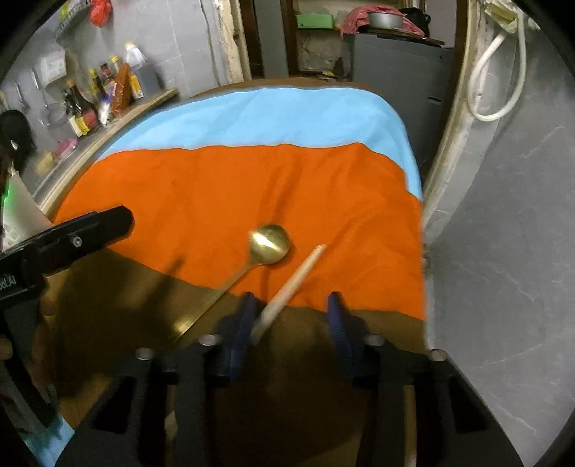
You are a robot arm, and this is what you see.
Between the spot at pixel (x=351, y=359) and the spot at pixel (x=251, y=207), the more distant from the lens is the spot at pixel (x=251, y=207).
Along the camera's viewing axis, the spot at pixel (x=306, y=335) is 4.5in out.
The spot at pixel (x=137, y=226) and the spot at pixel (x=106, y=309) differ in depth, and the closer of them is the spot at pixel (x=106, y=309).
